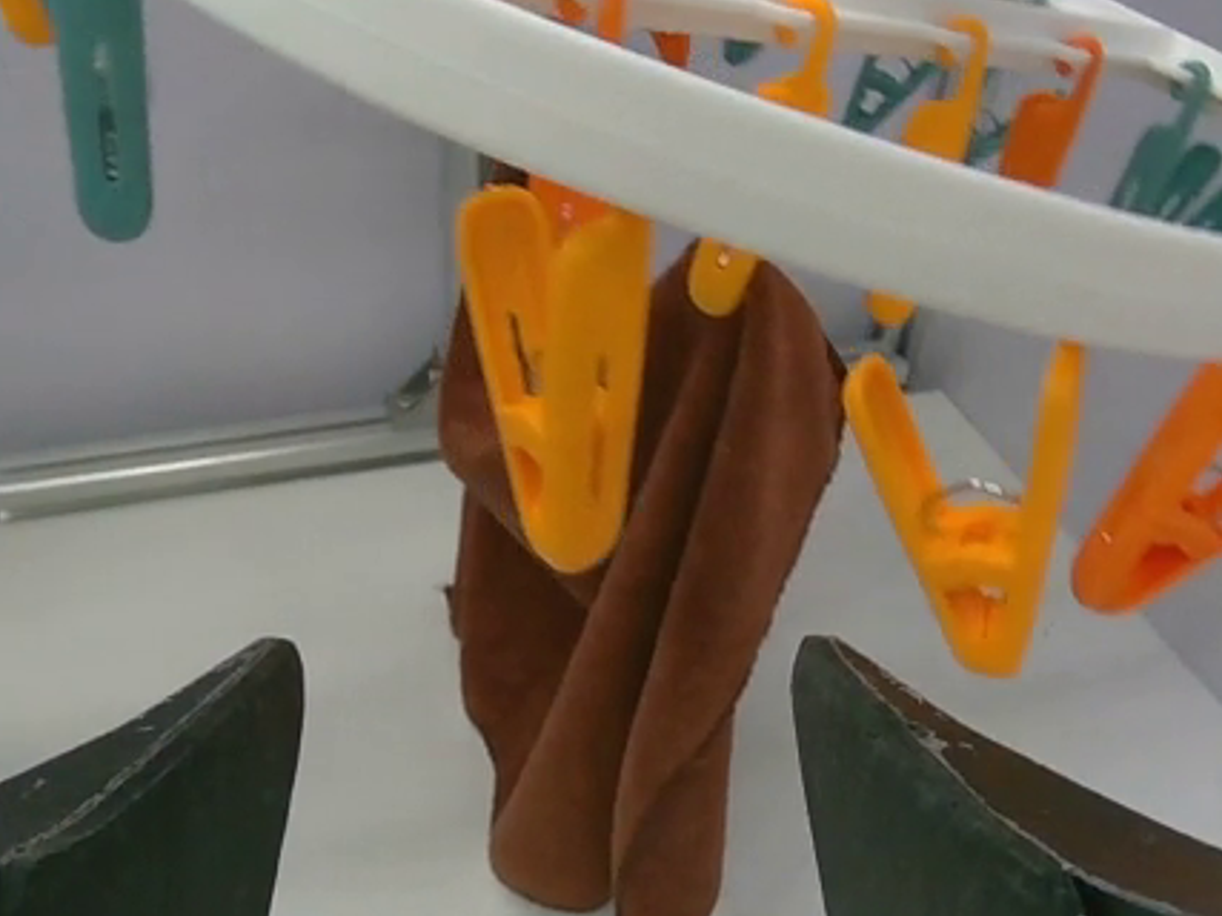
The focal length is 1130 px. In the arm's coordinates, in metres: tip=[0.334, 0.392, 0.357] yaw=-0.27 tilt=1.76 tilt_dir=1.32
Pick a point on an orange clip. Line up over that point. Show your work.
Orange clip: pixel (1163, 528)
Spot straight below the gripper: below the picture
Error right in the picture ≈ 0.117 m
Error up in the picture ≈ 0.058 m
Picture right, in the arm's axes = (cos(yaw), sin(yaw)) = (cos(-0.27), sin(-0.27)) = (0.964, -0.267)
Picture up, in the arm's axes = (-sin(yaw), cos(yaw)) = (0.267, 0.964)
Move = error right × picture right + error up × picture up = 0.117 × (0.964, -0.267) + 0.058 × (0.267, 0.964) = (0.128, 0.025) m
Target = tip + move = (0.334, 0.392) + (0.128, 0.025) = (0.462, 0.417) m
Distance to move = √(0.128² + 0.025²) = 0.130 m
Lined up before the move (within 0.02 m)? 0.130 ≥ 0.02, so no
